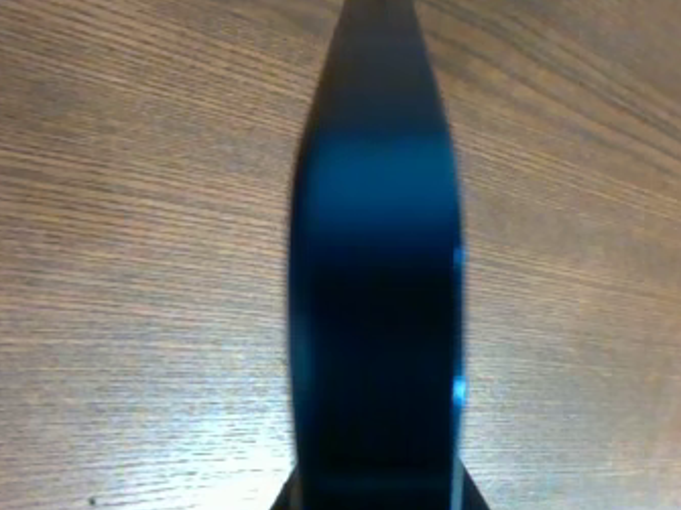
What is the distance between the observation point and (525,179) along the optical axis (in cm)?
28.9

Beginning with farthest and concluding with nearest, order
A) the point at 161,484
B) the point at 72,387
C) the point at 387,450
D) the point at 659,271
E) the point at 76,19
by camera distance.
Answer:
the point at 659,271, the point at 161,484, the point at 72,387, the point at 76,19, the point at 387,450

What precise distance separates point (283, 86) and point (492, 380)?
0.558 ft

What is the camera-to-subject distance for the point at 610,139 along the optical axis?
31.3 cm

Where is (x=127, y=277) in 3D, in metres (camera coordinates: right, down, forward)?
(-0.066, 0.007, 0.212)

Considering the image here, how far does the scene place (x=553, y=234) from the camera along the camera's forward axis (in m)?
0.307

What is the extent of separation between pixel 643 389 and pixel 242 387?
251 millimetres

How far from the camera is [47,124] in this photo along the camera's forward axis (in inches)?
7.49

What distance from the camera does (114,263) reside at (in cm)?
20.8

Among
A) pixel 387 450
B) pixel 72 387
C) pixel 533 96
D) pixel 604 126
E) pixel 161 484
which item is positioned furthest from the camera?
pixel 604 126

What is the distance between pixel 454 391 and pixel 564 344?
293 millimetres

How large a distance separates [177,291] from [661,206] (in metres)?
0.263

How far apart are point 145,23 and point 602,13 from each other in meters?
0.207

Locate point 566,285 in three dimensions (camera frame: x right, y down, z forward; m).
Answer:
(0.111, 0.015, 0.319)

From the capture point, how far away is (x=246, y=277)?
23.2 centimetres

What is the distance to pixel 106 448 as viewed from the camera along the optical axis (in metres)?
0.221

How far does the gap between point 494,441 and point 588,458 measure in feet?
0.263

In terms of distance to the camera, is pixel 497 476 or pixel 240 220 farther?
pixel 497 476

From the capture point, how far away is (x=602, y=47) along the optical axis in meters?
0.296

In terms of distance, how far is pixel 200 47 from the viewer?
20.6 cm

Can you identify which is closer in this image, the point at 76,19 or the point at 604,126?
the point at 76,19

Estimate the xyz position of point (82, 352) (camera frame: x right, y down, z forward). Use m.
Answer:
(-0.079, 0.030, 0.210)
